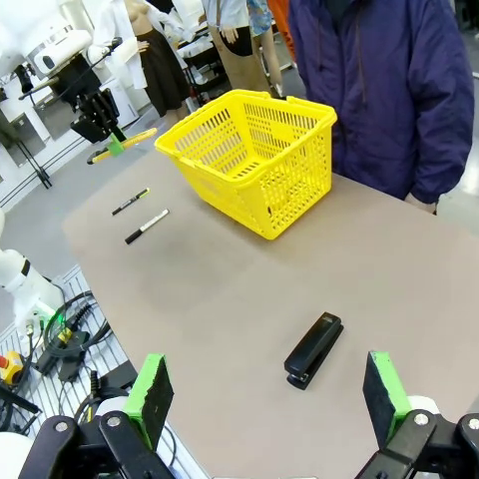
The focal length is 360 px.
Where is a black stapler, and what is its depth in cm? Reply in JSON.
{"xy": [303, 363], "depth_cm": 48.9}
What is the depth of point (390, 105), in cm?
64.0
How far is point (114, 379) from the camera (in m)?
0.771
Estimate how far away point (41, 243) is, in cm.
281.5
